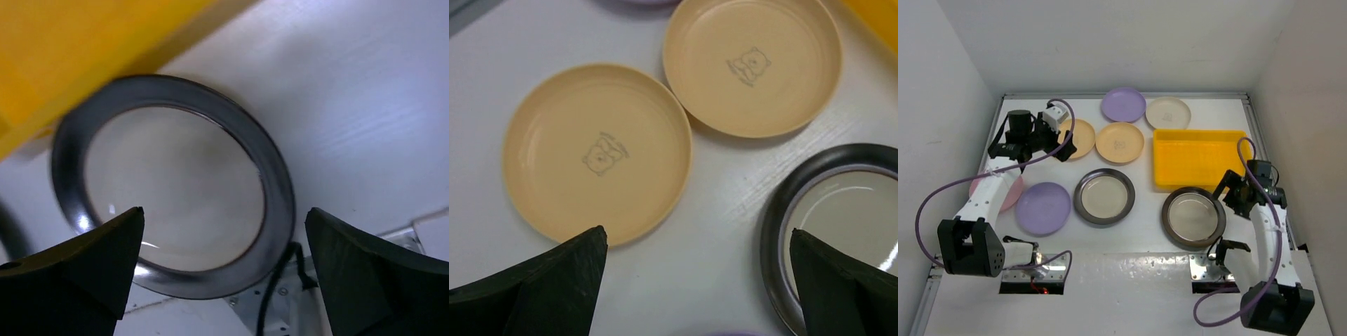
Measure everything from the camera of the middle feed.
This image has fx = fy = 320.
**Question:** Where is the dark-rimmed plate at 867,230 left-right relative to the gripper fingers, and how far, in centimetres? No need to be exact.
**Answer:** My estimate is 17 centimetres to the right.

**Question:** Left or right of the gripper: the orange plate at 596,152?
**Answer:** It's left for the orange plate at 596,152.

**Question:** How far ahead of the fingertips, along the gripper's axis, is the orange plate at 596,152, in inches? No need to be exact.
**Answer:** 7 inches along the approach axis.

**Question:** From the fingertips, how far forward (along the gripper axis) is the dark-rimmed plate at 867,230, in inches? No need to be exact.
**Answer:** About 4 inches.

